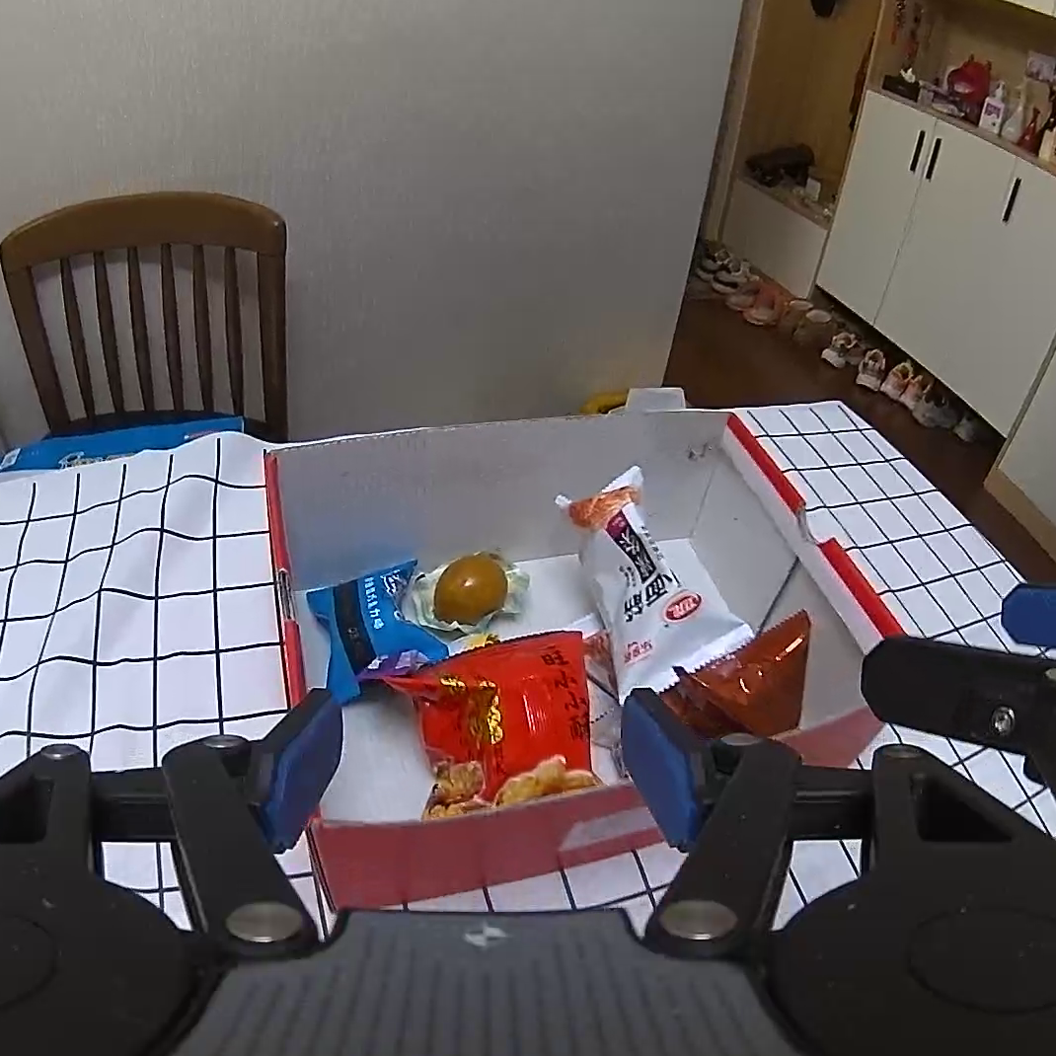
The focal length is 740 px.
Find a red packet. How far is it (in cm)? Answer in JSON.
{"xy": [511, 710], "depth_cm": 31.8}
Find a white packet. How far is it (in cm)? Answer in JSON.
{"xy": [649, 601], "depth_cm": 35.4}
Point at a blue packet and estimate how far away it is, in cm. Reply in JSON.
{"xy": [363, 621], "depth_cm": 38.0}
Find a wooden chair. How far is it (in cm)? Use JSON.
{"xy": [146, 315], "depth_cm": 101.8}
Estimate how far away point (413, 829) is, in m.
0.23
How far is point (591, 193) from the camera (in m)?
1.15
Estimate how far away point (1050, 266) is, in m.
1.49
